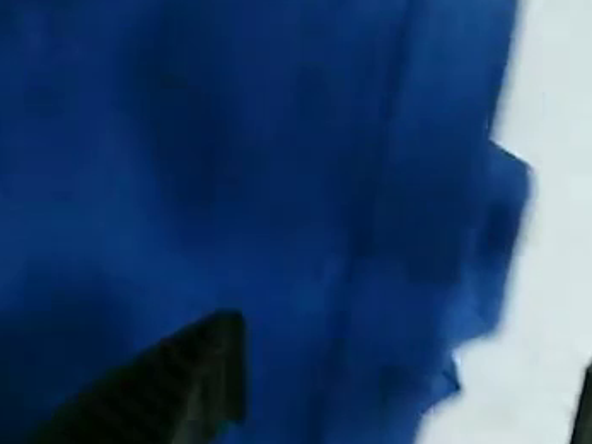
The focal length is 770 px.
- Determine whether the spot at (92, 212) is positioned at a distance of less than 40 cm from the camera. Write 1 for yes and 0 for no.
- 1
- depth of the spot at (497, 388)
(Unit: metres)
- approximately 0.181 m
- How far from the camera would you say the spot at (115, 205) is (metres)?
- approximately 0.171 m
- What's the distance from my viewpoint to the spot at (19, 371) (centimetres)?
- approximately 17.3 cm
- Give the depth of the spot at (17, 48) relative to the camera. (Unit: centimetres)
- approximately 16.7 cm
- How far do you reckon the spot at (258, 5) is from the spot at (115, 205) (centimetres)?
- approximately 5.5 cm
